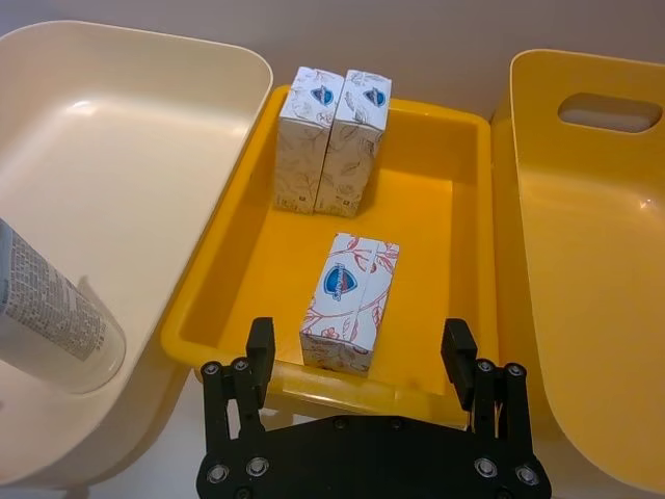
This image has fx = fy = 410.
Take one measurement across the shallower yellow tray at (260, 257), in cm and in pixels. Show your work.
True span ≈ 17.8 cm
Opposite edges: (213, 216), (493, 281)
Span in the image = √((493 − 213)² + (281 − 216)²) = 287 px
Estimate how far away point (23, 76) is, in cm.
37.2
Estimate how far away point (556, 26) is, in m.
0.297
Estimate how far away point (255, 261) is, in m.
0.325
